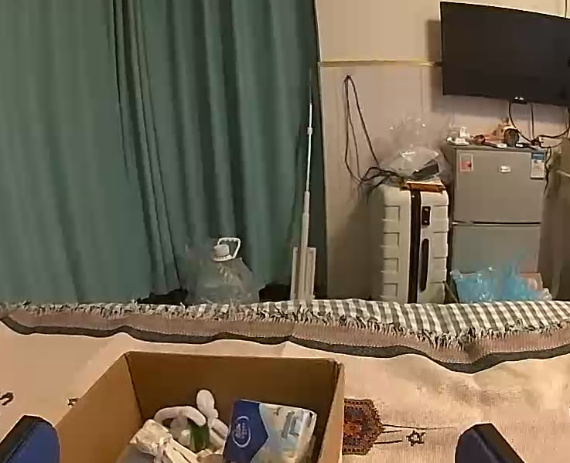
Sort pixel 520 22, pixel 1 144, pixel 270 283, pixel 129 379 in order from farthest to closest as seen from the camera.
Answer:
pixel 270 283
pixel 520 22
pixel 1 144
pixel 129 379

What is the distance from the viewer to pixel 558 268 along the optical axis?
194.7cm

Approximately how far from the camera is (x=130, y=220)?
2232 millimetres

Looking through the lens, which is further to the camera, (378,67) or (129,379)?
(378,67)

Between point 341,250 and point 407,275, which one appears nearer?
point 407,275

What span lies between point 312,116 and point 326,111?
0.071m

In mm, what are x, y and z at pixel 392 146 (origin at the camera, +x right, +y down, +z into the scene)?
(471, -378, 2040)

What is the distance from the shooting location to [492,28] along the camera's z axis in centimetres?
187.1

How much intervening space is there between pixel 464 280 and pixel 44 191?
1.533m

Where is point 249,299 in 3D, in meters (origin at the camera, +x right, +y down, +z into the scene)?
(-0.138, 0.264, 1.838)

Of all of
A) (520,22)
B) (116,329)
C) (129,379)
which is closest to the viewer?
(129,379)

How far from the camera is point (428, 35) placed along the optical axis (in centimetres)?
199.2

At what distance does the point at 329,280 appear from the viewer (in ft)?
7.705

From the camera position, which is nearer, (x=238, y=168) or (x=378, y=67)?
(x=378, y=67)

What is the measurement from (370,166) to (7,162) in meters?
1.537

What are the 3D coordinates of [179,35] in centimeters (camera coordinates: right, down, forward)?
(-49.7, -97.0, 215.7)

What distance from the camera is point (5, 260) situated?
1.312 metres

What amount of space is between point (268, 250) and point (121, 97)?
41.76 inches

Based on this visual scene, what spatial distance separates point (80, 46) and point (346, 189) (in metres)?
1.353

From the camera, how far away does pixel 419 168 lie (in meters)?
1.827

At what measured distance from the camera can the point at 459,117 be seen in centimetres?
205.3

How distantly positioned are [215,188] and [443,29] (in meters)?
1.327

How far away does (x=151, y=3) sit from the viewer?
211.7 cm
